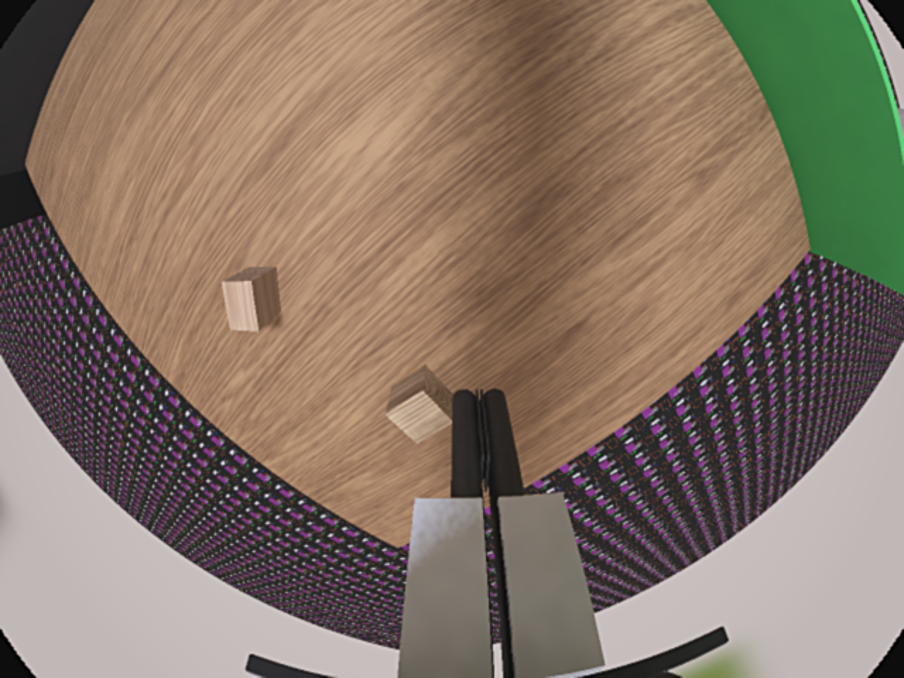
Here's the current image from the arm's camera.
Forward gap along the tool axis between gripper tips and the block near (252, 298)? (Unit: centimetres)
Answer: 9.1 centimetres.
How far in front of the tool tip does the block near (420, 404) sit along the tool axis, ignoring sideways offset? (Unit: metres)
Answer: 0.096 metres along the approach axis.
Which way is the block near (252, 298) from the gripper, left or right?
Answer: Left, that's it.
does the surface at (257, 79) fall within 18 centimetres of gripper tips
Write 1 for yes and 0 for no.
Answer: 0
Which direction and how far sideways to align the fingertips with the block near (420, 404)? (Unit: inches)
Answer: 1.6 inches to the left, more or less.
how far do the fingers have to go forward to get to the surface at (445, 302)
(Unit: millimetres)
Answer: About 140 millimetres, forward only.
